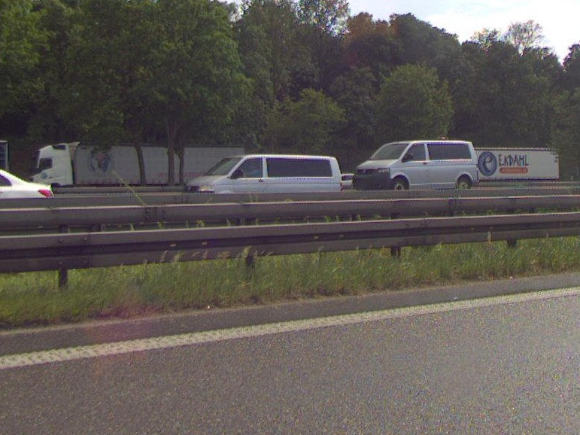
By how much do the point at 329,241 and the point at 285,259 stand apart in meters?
0.51

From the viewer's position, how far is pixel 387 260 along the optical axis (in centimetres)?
831

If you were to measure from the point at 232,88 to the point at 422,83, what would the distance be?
48.6 ft

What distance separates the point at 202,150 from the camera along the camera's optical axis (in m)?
58.2

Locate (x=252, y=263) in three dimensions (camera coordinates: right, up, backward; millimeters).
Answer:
(-388, -446, -7605)

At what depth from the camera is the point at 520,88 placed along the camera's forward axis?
76657 mm

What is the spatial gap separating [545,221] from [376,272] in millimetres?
3182

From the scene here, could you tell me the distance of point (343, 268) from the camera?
795 cm

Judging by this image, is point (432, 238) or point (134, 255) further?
point (432, 238)

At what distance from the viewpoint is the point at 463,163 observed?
26.9 metres

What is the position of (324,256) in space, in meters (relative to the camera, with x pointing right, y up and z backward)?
(0.37, -0.39, -8.13)

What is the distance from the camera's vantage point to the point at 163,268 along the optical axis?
23.4ft

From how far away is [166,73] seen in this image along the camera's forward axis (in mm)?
37269

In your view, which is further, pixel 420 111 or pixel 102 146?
pixel 420 111

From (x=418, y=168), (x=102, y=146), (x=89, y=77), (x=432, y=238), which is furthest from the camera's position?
(x=102, y=146)

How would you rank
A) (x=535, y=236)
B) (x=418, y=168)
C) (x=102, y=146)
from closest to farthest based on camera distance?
1. (x=535, y=236)
2. (x=418, y=168)
3. (x=102, y=146)

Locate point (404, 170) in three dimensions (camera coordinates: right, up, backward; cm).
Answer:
(397, 158, -2577)

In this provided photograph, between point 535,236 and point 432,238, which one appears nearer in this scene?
point 432,238

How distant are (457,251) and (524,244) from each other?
101cm

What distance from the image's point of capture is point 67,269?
324 inches

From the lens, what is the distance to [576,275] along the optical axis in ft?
31.7

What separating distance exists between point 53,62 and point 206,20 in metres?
23.5

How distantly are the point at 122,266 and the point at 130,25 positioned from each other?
31286mm
